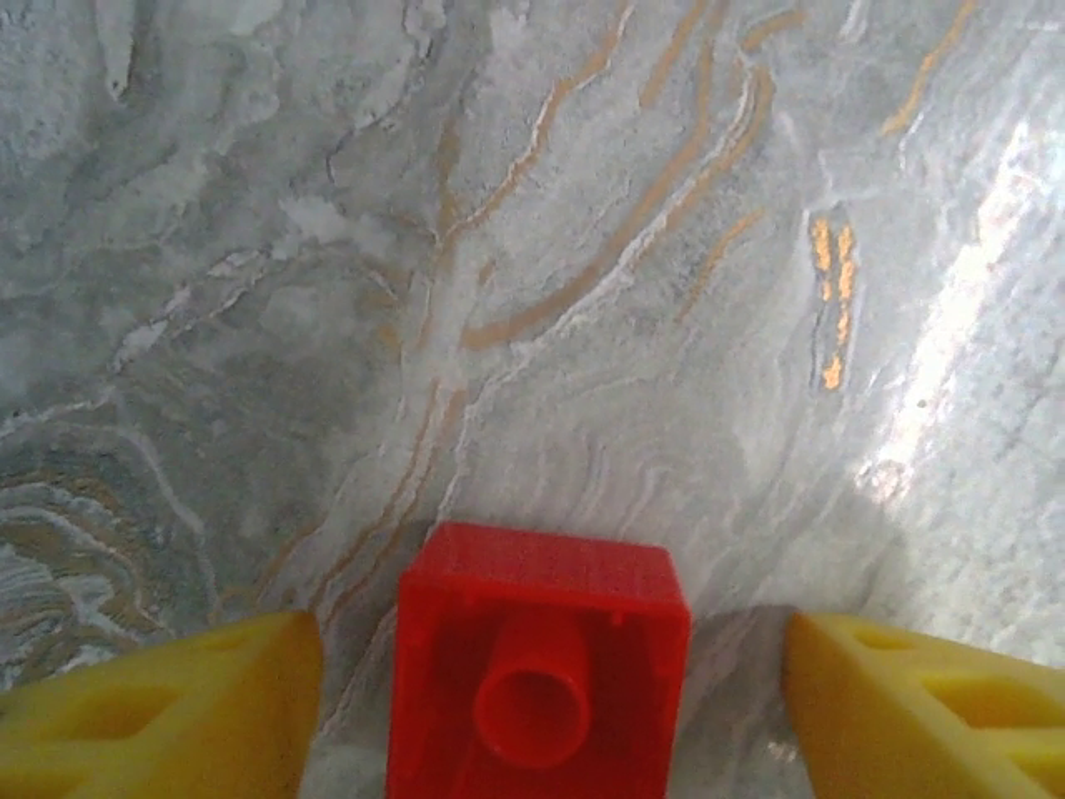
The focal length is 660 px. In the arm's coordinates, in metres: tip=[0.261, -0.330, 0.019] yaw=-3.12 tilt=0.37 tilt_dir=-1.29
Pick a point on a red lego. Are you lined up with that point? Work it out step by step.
Red lego: at (539, 660)
Where the gripper would land: (549, 646)
Offset right in the picture ≈ 0.001 m
Offset up in the picture ≈ 0.008 m, ignoring height (the point only appears below the landing spot because of the viewpoint)
Picture right, in the arm's axes = (cos(yaw), sin(yaw)) = (cos(-3.12), sin(-3.12)) = (-1.000, -0.022)
Picture up, in the arm's axes = (-sin(yaw), cos(yaw)) = (0.022, -1.000)
Move = offset right · picture right + offset up · picture up = 0.001 · (-1.000, -0.022) + 0.008 · (0.022, -1.000) = (-0.001, -0.008) m
New position = tip + move = (0.261, -0.330) + (-0.001, -0.008) = (0.260, -0.338) m
Length of the move = √((-0.001)² + (-0.008)²) = 0.008 m
Lined up (within 0.02 m)? 0.008 < 0.02, so yes
